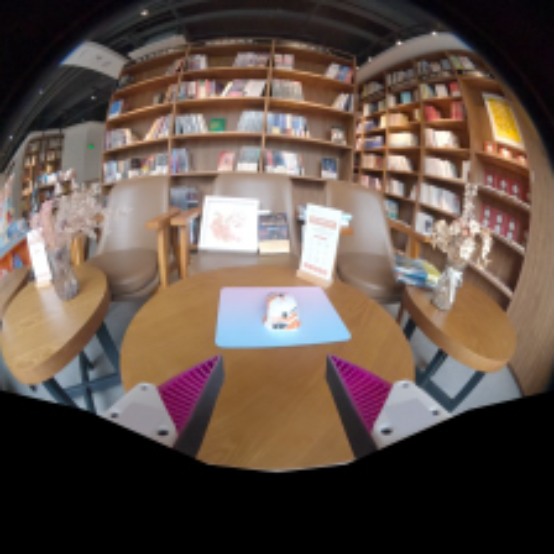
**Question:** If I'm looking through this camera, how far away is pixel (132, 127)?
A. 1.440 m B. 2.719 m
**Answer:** A. 1.440 m

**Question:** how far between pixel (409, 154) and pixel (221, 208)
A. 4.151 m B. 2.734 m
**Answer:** B. 2.734 m

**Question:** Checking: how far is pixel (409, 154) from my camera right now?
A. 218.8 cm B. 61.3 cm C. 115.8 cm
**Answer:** A. 218.8 cm

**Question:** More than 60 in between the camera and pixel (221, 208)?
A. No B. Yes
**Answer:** A. No

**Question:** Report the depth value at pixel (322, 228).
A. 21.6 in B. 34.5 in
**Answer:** A. 21.6 in

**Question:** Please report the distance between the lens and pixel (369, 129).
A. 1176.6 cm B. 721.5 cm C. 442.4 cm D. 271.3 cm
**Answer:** D. 271.3 cm

